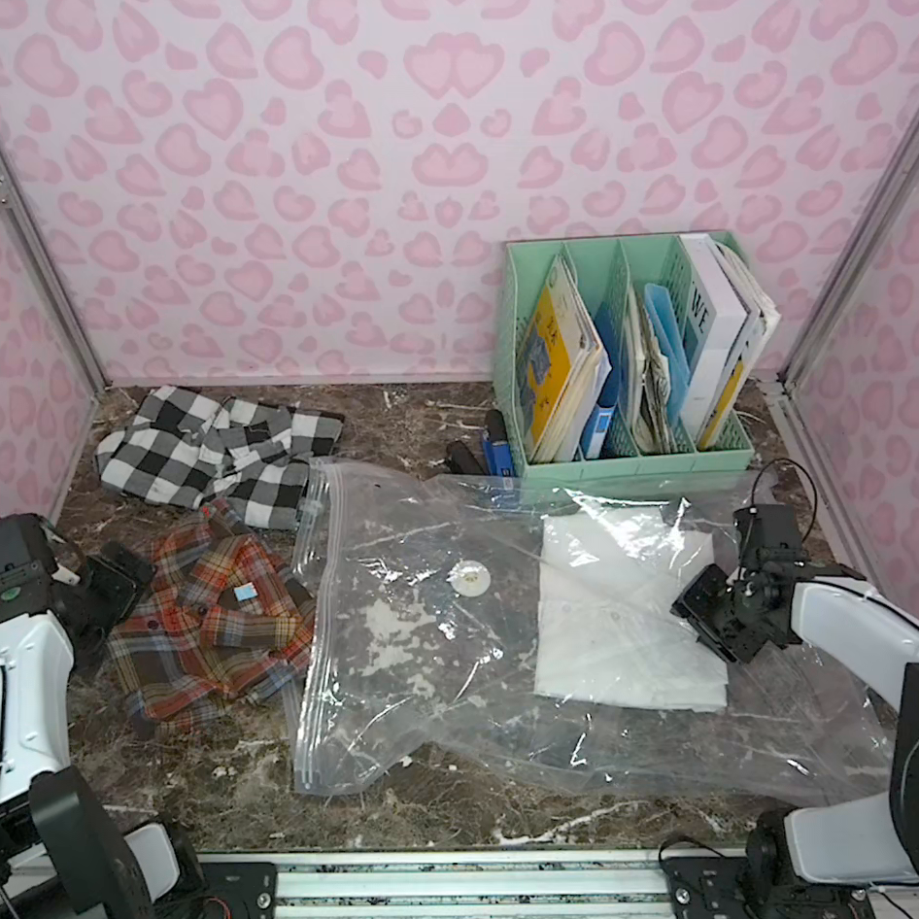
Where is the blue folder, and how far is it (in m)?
(665, 332), 0.946 m
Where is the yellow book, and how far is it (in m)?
(564, 364), 0.956 m
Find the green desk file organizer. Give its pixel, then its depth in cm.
(611, 357), 90.3 cm
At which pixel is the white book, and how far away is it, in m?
(714, 371), 1.011 m
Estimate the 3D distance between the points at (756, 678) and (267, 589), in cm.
62.3
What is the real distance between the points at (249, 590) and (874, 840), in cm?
69.8
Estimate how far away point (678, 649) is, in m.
0.91
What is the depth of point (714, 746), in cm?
85.3
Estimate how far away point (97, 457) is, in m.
1.09
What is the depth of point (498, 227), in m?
1.06
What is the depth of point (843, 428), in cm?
115.1
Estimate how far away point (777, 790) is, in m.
0.81
